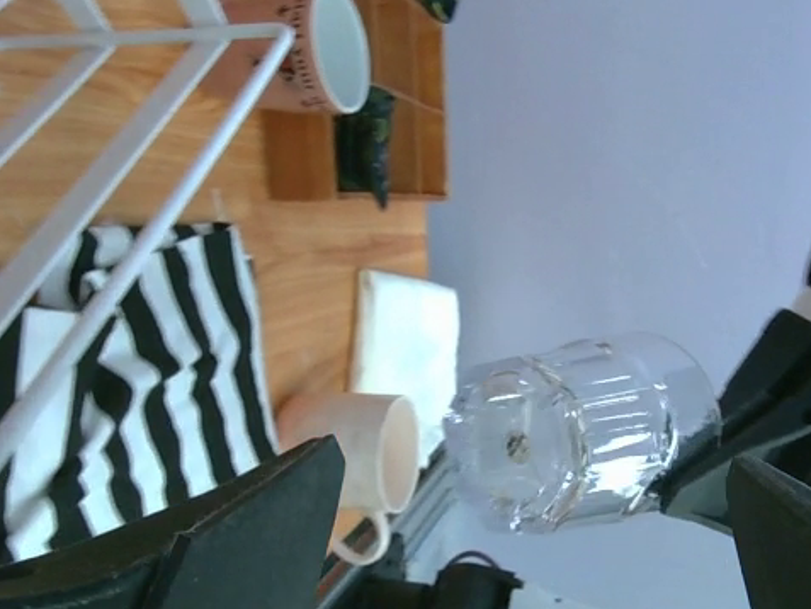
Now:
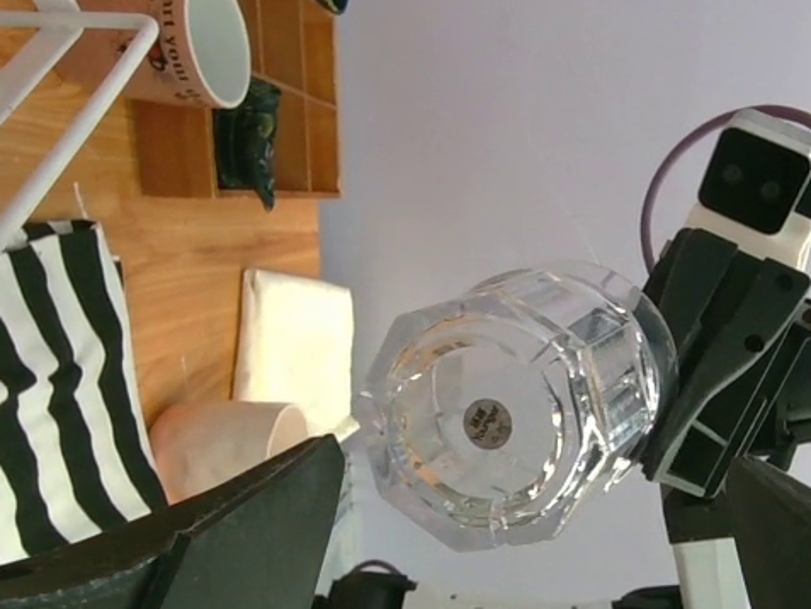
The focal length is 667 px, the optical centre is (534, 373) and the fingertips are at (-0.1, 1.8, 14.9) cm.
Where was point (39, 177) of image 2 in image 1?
[185, 183]
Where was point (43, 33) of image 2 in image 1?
[195, 47]
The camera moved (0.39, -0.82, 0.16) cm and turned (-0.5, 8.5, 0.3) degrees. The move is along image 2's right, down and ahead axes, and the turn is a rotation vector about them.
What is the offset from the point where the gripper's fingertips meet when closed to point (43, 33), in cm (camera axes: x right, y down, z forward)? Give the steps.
Match in image 1: (195, 47)
Lens distortion: small
Corrected for the turn = (195, 47) rotated by (0.5, -8.5, -0.3) degrees = (55, 11)
Shift in y = 11 - 33 = -22 px
Pixels from centre = 11 - 373 = -362 px
Depth = (focal length * move down - pixels from centre * move ahead) / shift = (667 * (-0.82) - (-362) * 0.16) / (-22) = (-546.94 - (-57.92)) / (-22) = -489.02 / (-22) = 22.2 cm
Right of the camera ~ -16.6 cm
Down from the camera ~ -11.5 cm
Offset = (right, down, depth) - fingertips = (-16.6, -11.5, 22.2) - (-0.1, 1.8, 14.9) = (-16.5, -13.3, 7.3) cm
Is that point where the fingertips would close? no
